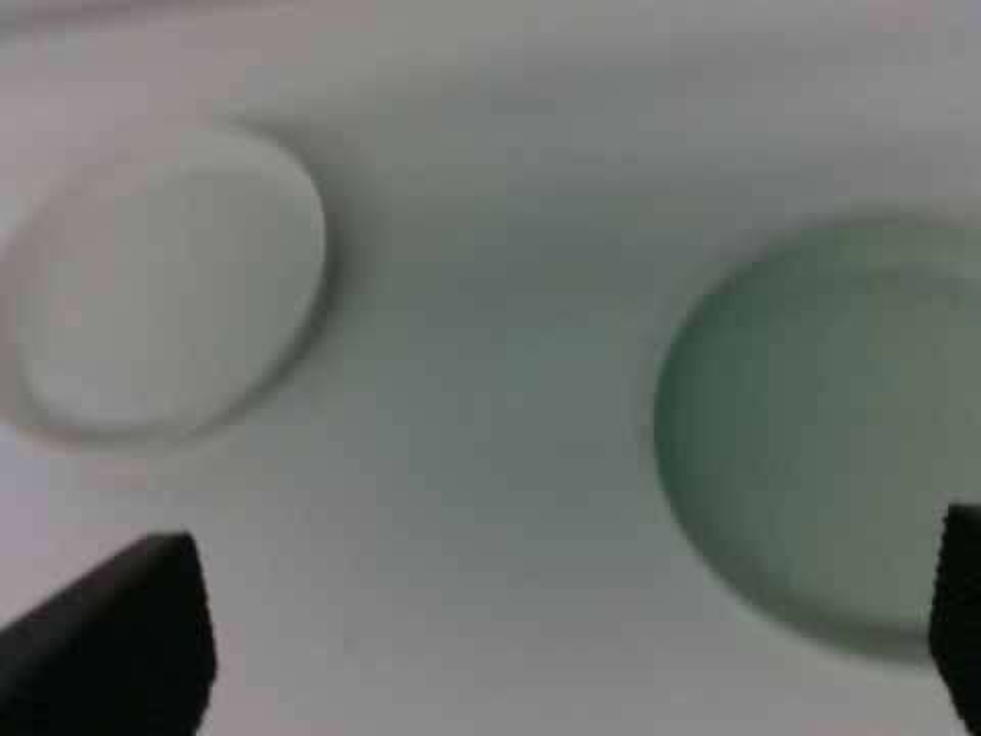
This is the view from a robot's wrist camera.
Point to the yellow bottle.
yellow bottle not visible
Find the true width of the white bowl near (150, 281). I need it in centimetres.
around 18.9 cm
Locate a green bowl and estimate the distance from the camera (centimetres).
(918, 422), 37.1 cm
